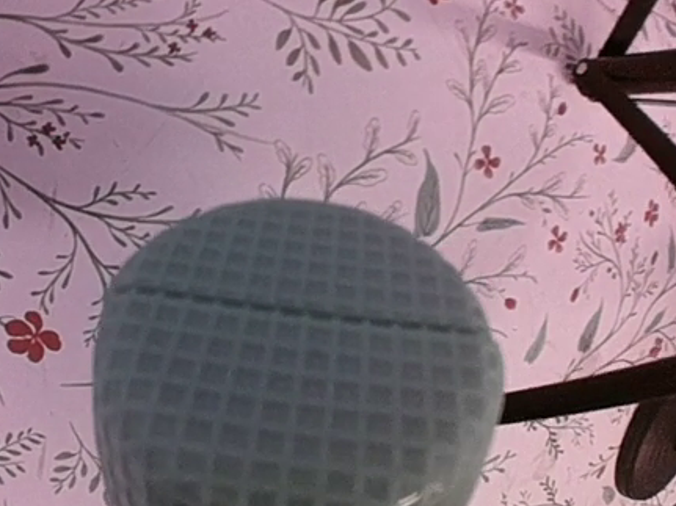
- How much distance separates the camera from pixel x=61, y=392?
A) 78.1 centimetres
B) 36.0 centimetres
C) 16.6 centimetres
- C
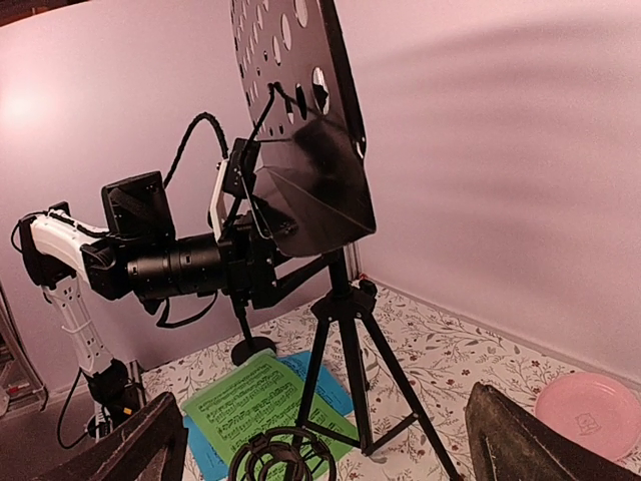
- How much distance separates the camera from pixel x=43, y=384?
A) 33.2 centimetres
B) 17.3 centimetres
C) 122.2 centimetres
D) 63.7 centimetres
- D
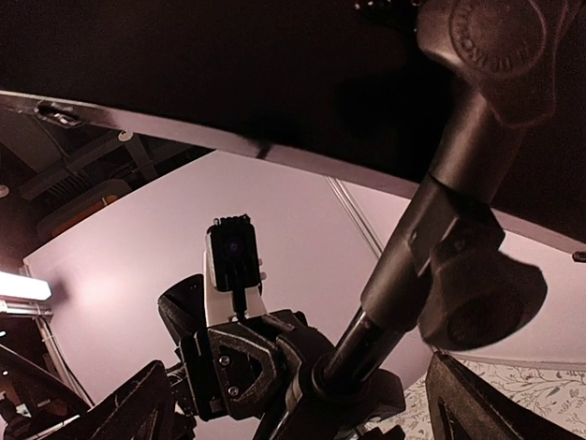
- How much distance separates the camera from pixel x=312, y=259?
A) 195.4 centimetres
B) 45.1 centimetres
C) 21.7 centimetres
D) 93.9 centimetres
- D
